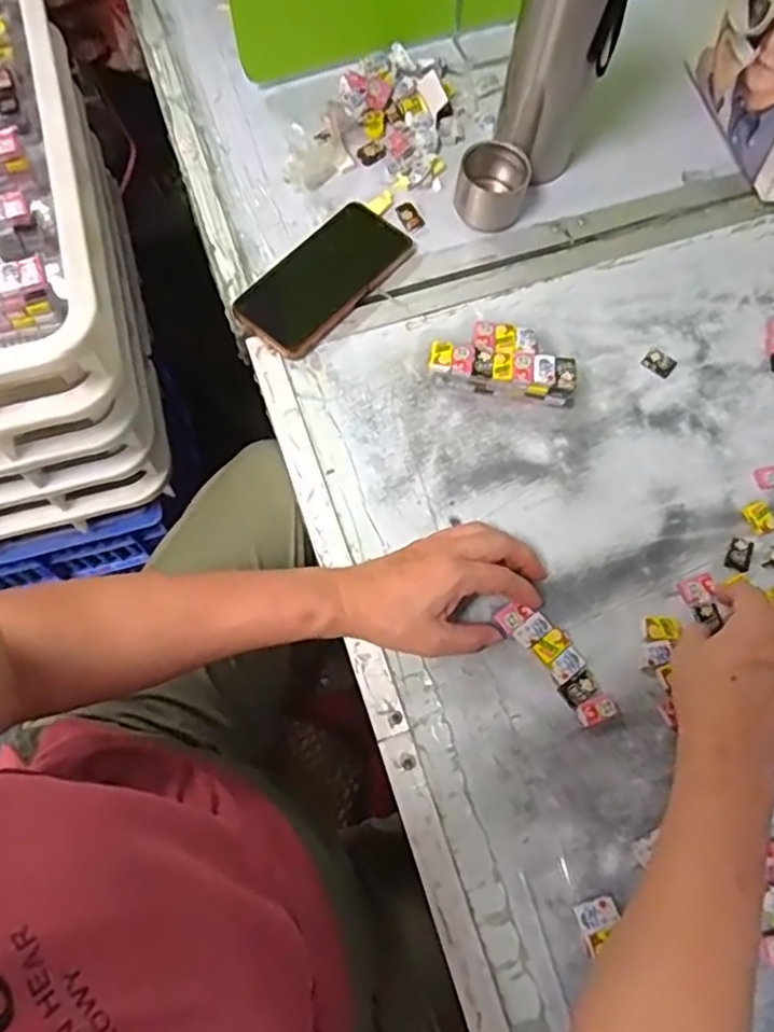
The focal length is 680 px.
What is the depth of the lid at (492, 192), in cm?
63.1
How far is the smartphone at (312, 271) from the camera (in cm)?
61.1
